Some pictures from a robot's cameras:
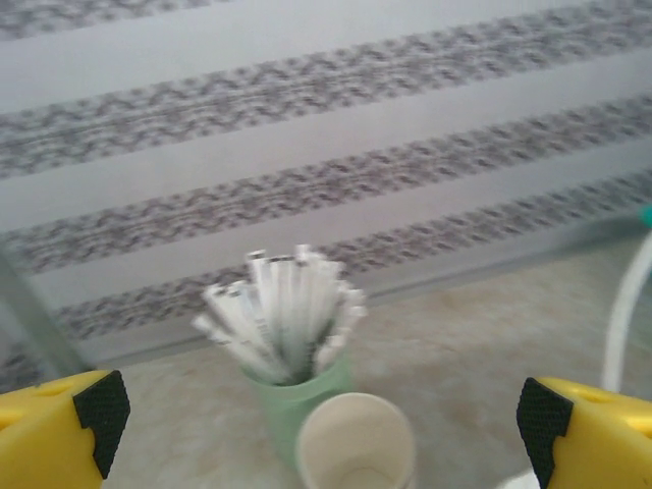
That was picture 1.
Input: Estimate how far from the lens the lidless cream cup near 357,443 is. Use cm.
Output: 36.3 centimetres
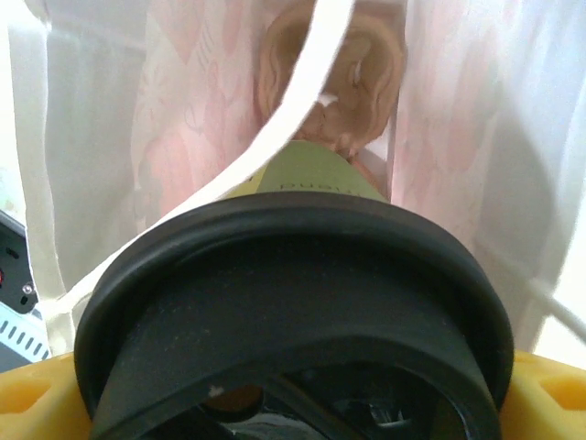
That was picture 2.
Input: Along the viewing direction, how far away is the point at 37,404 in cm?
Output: 6.2 centimetres
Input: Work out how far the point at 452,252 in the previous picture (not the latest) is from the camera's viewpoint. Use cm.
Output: 67.0 centimetres
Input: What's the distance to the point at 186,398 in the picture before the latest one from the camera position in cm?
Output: 54.4 centimetres
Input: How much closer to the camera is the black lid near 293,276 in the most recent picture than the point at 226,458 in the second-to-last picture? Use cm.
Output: 40.8 centimetres
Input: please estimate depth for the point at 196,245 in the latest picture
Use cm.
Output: 6.2 centimetres
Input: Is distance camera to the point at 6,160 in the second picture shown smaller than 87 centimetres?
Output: yes
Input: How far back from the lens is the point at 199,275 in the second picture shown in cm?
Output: 6.4 centimetres
